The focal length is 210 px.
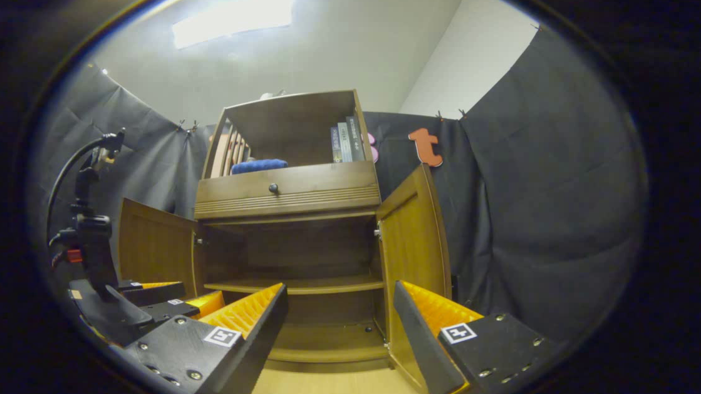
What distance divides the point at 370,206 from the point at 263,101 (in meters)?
0.694

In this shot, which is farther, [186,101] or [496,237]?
[186,101]

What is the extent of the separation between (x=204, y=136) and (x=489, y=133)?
1718 mm

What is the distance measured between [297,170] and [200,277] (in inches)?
18.38

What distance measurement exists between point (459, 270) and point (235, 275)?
1003 millimetres

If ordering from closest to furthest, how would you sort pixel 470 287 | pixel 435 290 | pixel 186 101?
pixel 435 290 < pixel 470 287 < pixel 186 101

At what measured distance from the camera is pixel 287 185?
1.720ft

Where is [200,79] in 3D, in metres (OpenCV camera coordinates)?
(-1.601, -1.489, 1.347)

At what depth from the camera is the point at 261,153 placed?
0.996 meters

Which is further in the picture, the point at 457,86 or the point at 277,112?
the point at 457,86

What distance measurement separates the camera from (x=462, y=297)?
0.777 meters

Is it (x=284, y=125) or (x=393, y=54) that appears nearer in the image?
(x=284, y=125)

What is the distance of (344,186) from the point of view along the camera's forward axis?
53.0cm

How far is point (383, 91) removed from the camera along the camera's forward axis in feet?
7.056

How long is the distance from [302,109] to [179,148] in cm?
75.3

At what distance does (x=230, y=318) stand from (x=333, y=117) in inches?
37.54

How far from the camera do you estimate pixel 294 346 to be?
50.8 cm

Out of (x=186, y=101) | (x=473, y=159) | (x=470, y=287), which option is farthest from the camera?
(x=186, y=101)

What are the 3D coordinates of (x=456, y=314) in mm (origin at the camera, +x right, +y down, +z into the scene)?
(62, 76, 85)

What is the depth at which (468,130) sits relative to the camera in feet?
3.766

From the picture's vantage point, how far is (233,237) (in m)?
0.671

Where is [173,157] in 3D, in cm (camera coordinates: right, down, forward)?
(-93.9, -25.1, 74.2)

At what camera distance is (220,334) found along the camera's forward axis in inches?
2.18
